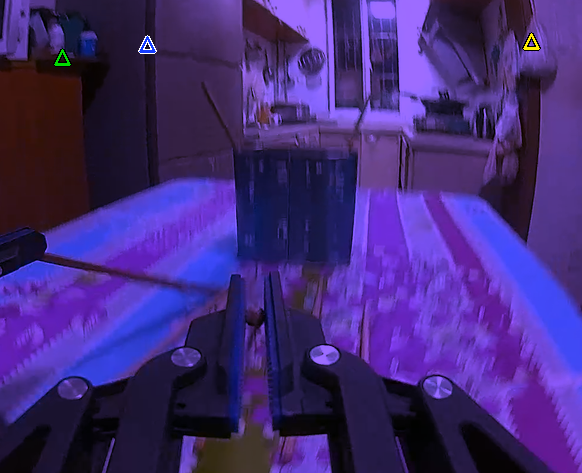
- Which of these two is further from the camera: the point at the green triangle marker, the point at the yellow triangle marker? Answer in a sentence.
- In terms of distance to the camera, between the point at the green triangle marker and the point at the yellow triangle marker the larger belongs to the point at the yellow triangle marker.
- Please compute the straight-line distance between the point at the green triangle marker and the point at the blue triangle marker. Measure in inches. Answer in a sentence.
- As the crow flies, the point at the green triangle marker to the point at the blue triangle marker is 10 in.
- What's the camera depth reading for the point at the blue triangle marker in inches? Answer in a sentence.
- The point at the blue triangle marker lies at roughly 36 in from the camera.
